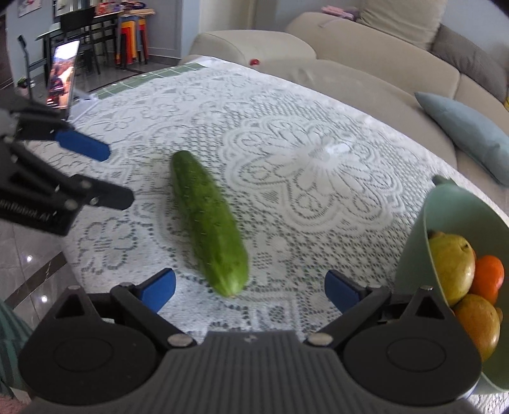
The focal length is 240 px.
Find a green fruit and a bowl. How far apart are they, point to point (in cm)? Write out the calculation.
Green fruit: at (218, 247), depth ≈ 15.7 cm
Bowl: at (451, 209), depth ≈ 17.3 cm
Offset in the image plane ≈ 22.1 cm
Depth offset = 17.3 - 15.7 = 1.6 cm
Distance = sqrt(offset in the image plane^2 + depth offset^2) = sqrt(22.1^2 + 1.6^2) = 22.2 cm
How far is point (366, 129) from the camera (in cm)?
40.5
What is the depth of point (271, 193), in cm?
24.7
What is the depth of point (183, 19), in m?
1.639
